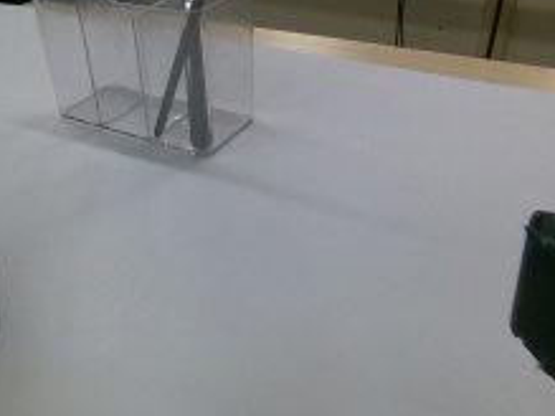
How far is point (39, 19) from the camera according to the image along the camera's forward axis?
1.054ft

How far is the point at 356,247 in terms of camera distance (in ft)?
0.83

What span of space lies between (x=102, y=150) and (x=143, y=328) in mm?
150

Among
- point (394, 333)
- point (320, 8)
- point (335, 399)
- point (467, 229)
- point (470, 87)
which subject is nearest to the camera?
point (335, 399)

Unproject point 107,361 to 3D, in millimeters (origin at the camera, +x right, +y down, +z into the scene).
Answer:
(-63, 57, 199)

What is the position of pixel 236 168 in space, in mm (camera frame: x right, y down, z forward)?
(-23, -22, 307)

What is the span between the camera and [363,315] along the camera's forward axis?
22.0 centimetres

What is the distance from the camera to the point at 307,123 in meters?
0.35

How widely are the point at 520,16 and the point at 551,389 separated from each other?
1346 millimetres

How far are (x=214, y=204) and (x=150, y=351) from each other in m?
0.10

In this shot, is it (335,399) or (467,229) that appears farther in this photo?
(467,229)

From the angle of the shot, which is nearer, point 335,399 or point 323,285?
point 335,399

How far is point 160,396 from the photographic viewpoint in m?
0.19

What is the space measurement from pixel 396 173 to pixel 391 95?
10.1 centimetres

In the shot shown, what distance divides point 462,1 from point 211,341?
1.38 metres

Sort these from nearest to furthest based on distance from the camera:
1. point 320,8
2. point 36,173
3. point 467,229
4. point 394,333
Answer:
1. point 394,333
2. point 467,229
3. point 36,173
4. point 320,8

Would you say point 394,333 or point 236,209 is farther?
point 236,209

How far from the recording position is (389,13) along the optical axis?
4.808 ft

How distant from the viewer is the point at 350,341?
0.687 ft

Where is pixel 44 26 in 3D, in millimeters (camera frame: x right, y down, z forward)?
(-145, -113, 323)

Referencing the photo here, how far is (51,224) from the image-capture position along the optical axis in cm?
26.5

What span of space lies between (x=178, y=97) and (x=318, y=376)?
0.17 meters

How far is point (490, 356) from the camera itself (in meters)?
0.20
